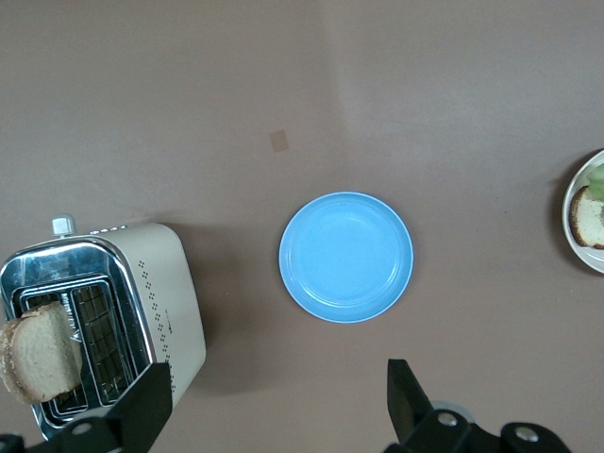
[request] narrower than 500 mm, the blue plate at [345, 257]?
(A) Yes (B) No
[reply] A
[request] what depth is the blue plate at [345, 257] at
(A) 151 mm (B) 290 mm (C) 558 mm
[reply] C
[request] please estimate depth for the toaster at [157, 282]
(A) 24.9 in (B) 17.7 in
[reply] B
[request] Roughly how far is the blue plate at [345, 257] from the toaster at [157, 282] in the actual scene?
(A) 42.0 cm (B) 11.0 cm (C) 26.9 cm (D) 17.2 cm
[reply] C
